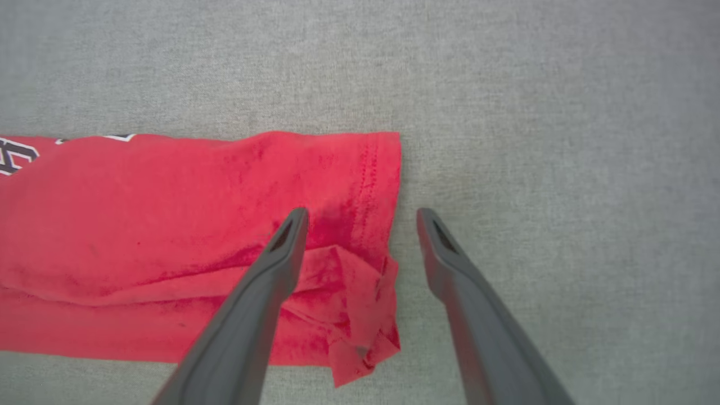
the depth at the garment at (168, 236)?
About 0.149 meters
How far apart, point to point, are the spot at pixel (607, 359) and the garment at (168, 236)?
About 0.240 meters
For this image, determine the depth of the spot at pixel (607, 359).
About 0.136 meters
what depth is the spot at pixel (434, 124) at
About 0.154 meters
